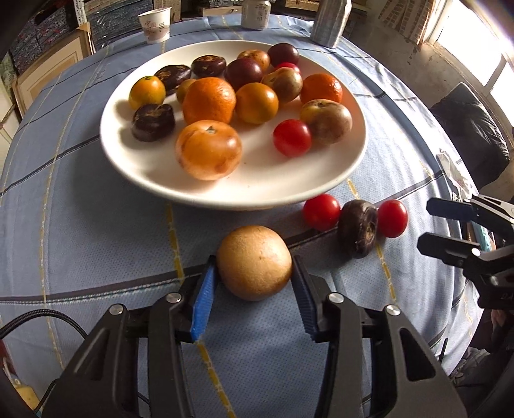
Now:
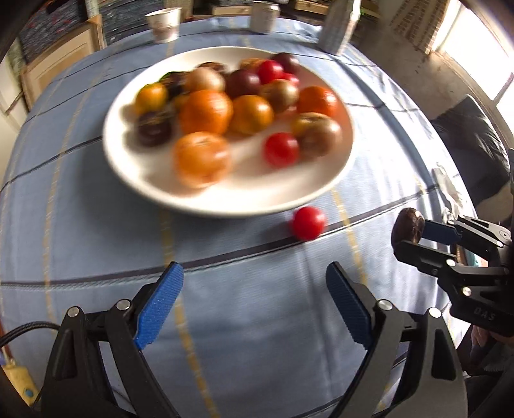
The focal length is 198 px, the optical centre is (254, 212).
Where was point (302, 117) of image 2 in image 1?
[312, 103]
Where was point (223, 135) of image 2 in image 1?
[229, 124]
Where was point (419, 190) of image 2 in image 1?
[428, 177]
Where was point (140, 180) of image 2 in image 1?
[142, 176]
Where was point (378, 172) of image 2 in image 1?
[388, 159]
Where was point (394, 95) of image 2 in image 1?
[392, 85]
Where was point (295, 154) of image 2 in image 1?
[308, 141]
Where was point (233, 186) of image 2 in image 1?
[245, 178]
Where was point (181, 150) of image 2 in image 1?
[186, 141]
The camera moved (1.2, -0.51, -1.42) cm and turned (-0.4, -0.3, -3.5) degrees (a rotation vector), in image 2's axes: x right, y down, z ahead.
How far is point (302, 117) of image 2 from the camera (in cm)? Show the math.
Match in image 1: (312, 103)
Lens distortion: too large to triangulate
Depth ≈ 15.8 cm
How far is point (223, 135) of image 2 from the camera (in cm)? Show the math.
Match in image 1: (229, 124)
Lens distortion: too large to triangulate
Depth ≈ 17.7 cm
